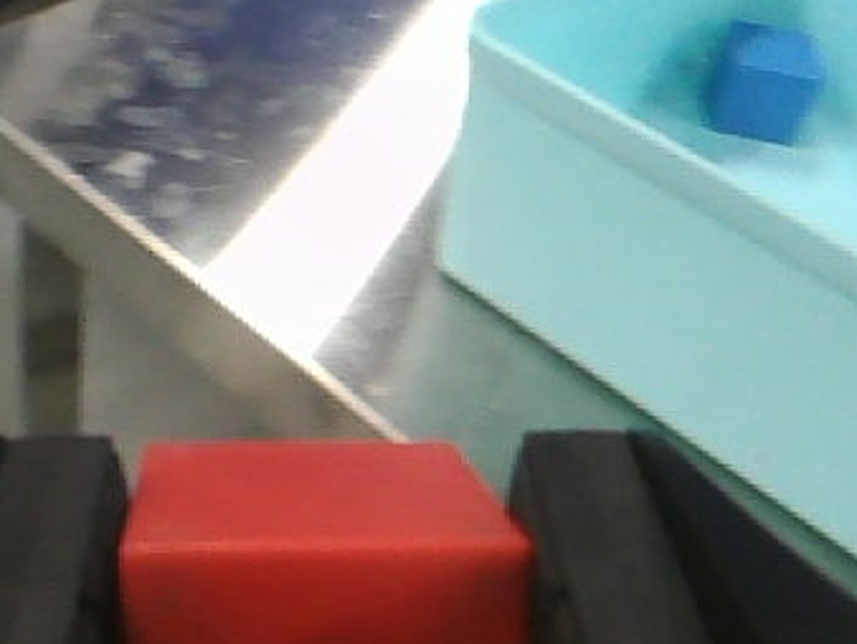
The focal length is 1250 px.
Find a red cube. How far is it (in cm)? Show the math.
Position in the image: (325, 594)
Opposite edges: (128, 635), (526, 635)
Apparent span = 526 - 128 = 398 px
True span ≈ 3.3 cm
Depth = focal length * true span / apparent span = 1250 * 3.3 / 398 = 10.4 cm
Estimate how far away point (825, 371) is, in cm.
34.5
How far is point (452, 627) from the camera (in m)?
0.105
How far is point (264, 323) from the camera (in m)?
0.411
